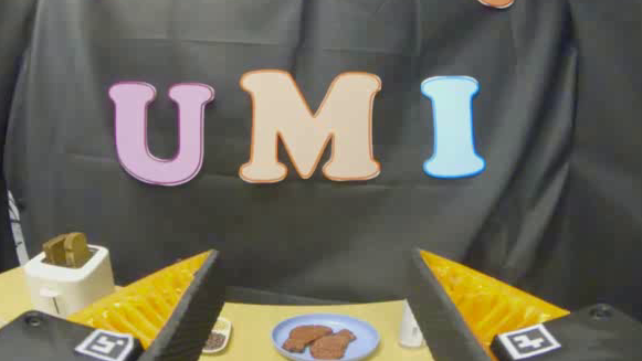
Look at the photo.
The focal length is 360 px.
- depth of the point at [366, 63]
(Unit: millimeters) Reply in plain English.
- Along the camera's viewing axis, the point at [366, 63] is 908 mm out.
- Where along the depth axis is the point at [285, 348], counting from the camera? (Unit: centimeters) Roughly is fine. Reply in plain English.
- From where the picture was taken, the point at [285, 348] is about 61 cm away.
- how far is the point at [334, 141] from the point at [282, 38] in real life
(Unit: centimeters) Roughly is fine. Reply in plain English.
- Measured point to point, the point at [282, 38] and the point at [334, 141] are 35 cm apart.
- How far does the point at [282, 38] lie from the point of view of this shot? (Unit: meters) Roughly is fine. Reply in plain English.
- From the viewpoint of this photo, the point at [282, 38] is 0.89 m away.
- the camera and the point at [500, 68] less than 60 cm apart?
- no
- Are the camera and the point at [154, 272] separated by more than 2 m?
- no
